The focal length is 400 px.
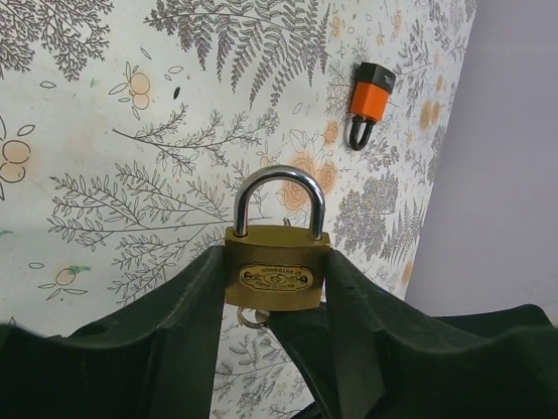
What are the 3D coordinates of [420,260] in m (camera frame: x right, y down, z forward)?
(0.231, 0.083, 0.642)

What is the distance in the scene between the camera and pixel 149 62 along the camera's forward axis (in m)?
0.18

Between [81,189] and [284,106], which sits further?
[284,106]

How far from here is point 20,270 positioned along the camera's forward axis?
0.521 feet

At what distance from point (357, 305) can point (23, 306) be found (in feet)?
0.47

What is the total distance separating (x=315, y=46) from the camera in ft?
0.93

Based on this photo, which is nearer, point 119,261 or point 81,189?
point 81,189

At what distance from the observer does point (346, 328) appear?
10.7 cm

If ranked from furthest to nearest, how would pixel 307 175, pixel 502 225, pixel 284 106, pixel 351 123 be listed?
pixel 502 225
pixel 351 123
pixel 284 106
pixel 307 175

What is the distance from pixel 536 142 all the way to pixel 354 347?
1.946 ft

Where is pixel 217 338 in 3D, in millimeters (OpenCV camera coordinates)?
(-21, 45, 136)

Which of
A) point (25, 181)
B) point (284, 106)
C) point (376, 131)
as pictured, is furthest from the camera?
point (376, 131)

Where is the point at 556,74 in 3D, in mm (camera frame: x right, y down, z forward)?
(389, -189, 548)

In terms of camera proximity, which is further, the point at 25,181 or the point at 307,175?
the point at 25,181

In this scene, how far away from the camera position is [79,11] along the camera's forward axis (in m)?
0.15

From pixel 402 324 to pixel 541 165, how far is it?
1.954 ft

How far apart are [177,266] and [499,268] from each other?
527 mm

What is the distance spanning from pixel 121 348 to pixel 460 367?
4.4 centimetres

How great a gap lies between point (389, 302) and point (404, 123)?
0.40 m

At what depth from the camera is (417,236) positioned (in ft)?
1.97

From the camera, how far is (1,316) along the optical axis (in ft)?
0.52

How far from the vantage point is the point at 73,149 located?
165 millimetres

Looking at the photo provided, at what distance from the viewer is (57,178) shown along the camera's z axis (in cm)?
16.2
